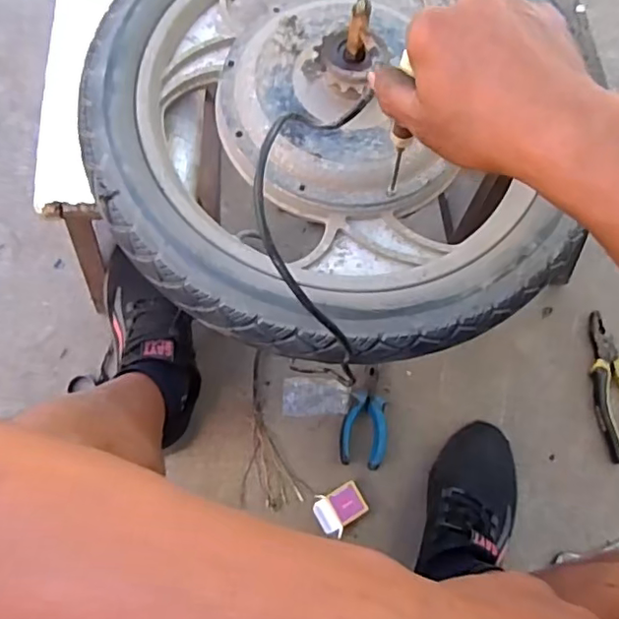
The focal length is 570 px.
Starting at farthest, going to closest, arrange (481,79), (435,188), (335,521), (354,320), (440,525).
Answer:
(335,521) > (440,525) > (435,188) > (354,320) > (481,79)

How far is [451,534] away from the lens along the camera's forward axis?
60.8 centimetres

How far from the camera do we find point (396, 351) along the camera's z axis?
0.440 metres

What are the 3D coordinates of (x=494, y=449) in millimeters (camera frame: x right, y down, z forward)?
(230, 171, 709)

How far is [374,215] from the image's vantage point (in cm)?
48.2

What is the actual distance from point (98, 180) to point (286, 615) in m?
0.395

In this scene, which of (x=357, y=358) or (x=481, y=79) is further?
(x=357, y=358)

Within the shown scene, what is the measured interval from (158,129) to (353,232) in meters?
0.193

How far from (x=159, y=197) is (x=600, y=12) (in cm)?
84.4

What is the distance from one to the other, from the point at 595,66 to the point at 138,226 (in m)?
0.493

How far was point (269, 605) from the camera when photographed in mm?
153

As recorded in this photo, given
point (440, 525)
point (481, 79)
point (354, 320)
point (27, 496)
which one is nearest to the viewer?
point (27, 496)

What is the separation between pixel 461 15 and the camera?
0.287 meters

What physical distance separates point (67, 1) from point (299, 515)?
2.042ft

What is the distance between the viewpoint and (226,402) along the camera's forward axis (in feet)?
2.419

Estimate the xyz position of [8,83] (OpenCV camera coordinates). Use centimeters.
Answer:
(-45.4, -34.4, 85.9)

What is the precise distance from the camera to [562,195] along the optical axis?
10.31 inches

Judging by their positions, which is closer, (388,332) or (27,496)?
(27,496)

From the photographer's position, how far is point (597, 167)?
0.827 ft

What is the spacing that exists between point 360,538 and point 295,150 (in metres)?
0.473

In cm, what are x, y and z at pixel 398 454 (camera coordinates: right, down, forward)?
(11.5, 18.3, 73.7)

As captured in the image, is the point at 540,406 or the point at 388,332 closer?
the point at 388,332

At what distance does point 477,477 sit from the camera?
67.8 cm
